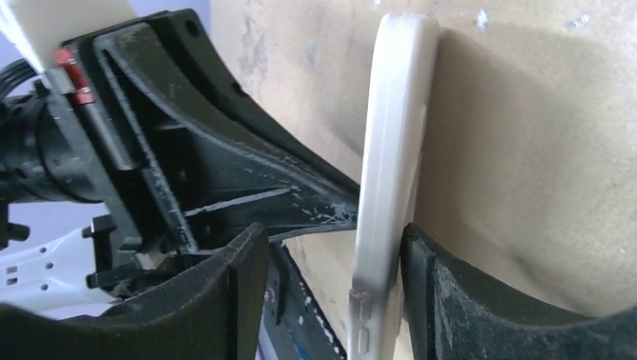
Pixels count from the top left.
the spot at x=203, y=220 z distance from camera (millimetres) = 189
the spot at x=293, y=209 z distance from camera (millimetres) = 181
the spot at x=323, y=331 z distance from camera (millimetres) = 315
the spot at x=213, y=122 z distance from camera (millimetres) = 165
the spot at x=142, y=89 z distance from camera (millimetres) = 155
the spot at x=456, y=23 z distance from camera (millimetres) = 155
